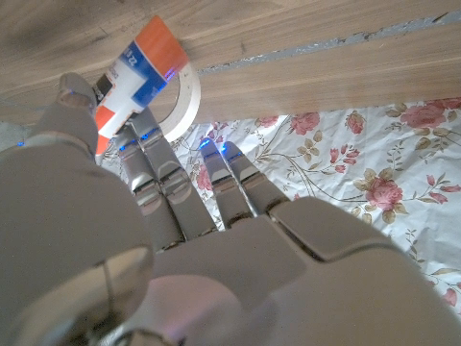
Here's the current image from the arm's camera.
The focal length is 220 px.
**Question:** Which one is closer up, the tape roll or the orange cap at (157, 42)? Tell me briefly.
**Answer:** The orange cap sits closer.

